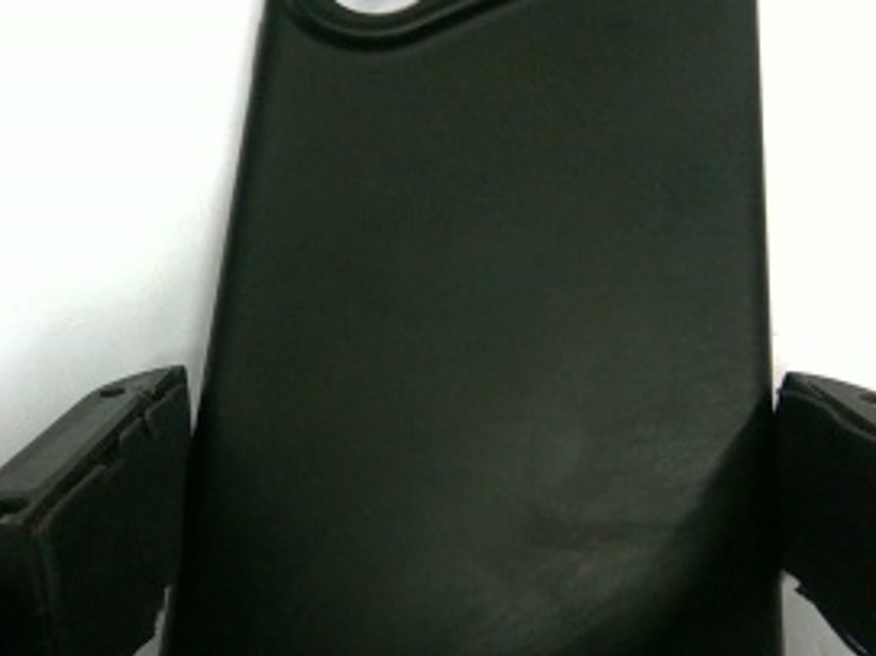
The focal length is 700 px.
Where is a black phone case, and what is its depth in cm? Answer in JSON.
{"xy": [473, 602], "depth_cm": 7.9}
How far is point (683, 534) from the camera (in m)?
0.08
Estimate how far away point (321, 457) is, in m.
0.08
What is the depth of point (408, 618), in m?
0.08
